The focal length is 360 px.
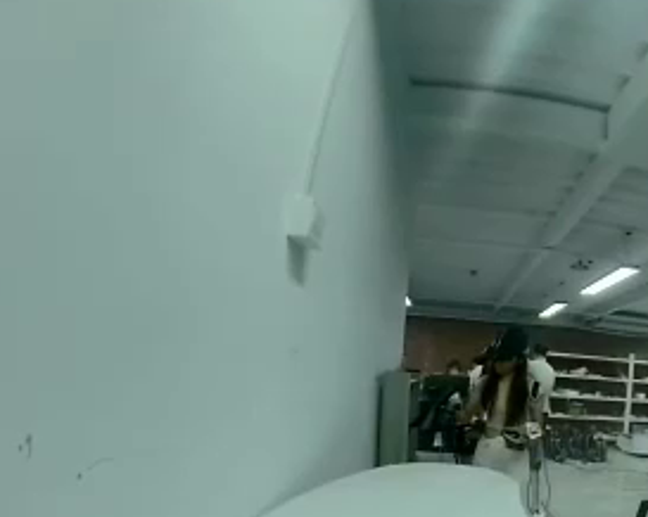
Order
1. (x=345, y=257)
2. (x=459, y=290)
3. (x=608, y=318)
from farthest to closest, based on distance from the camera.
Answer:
(x=459, y=290), (x=608, y=318), (x=345, y=257)

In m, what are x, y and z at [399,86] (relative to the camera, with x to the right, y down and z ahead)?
(0.300, -0.828, 1.751)

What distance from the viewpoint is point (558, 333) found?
13.102 ft

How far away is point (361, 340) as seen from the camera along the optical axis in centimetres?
140.5

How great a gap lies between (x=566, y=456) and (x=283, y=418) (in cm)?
468.9

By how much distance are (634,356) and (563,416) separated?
4.391ft

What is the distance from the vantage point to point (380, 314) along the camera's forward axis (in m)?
1.752

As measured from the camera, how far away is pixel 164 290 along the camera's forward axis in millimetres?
469

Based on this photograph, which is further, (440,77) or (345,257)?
(440,77)

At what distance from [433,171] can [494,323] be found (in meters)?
2.648

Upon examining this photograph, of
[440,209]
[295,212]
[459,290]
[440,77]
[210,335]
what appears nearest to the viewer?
[210,335]

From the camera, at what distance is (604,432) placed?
3279mm

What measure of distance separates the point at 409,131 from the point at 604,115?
1.124m

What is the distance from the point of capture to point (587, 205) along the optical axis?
90.11 inches

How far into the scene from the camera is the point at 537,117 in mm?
1793

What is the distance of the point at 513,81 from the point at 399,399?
5.798 feet

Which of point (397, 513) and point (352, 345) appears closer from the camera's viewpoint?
point (397, 513)

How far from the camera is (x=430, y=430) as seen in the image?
3.491 meters

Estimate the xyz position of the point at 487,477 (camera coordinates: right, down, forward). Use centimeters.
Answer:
(41.2, 59.4, 78.4)

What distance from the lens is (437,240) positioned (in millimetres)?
3865

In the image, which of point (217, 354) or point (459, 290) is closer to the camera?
point (217, 354)

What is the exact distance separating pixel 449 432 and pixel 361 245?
3048 mm

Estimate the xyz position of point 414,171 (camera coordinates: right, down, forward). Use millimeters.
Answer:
(588, -622, 2581)
